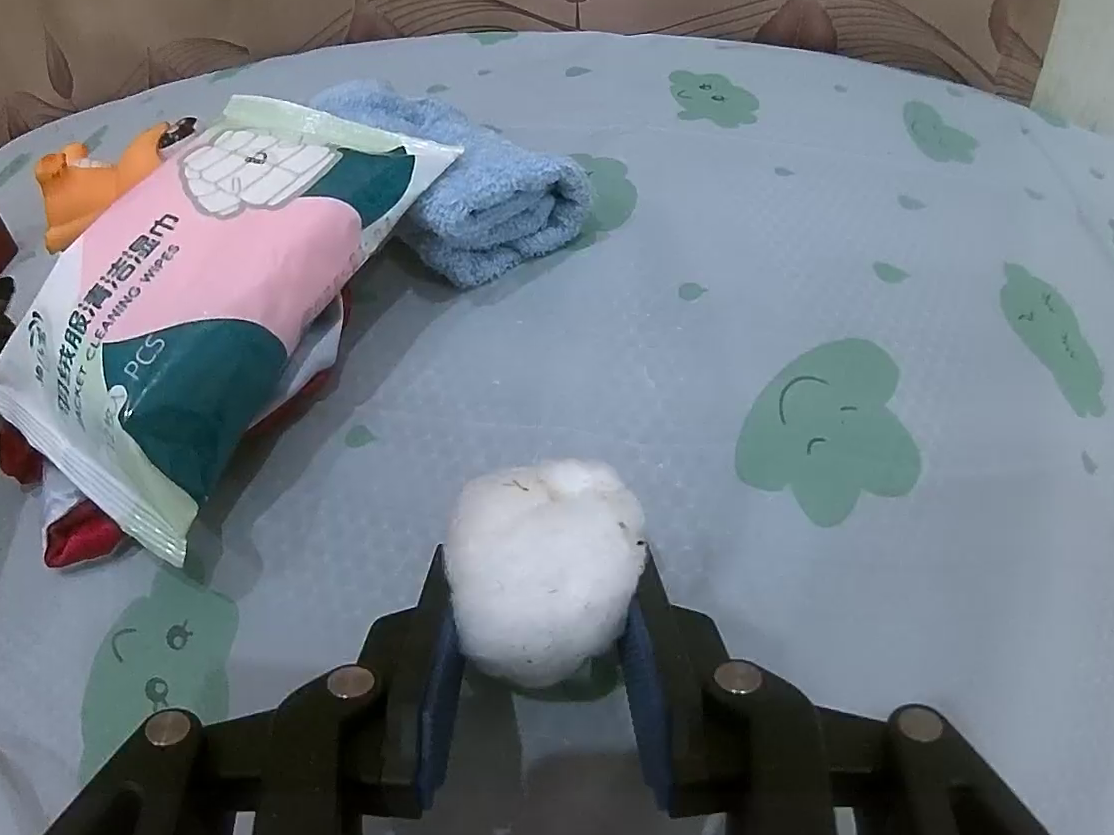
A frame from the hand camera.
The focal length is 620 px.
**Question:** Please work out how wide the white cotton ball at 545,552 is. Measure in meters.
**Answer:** 0.033 m

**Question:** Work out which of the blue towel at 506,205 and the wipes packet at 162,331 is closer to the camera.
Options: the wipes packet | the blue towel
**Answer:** the wipes packet

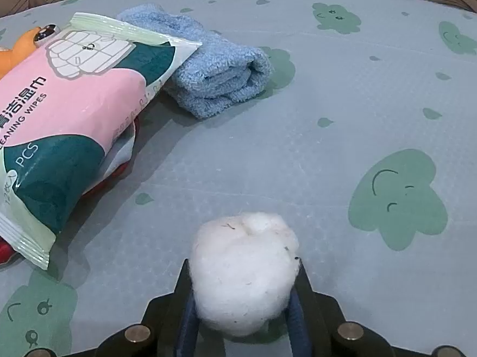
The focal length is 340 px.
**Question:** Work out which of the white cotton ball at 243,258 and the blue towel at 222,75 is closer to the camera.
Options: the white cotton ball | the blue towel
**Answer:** the white cotton ball

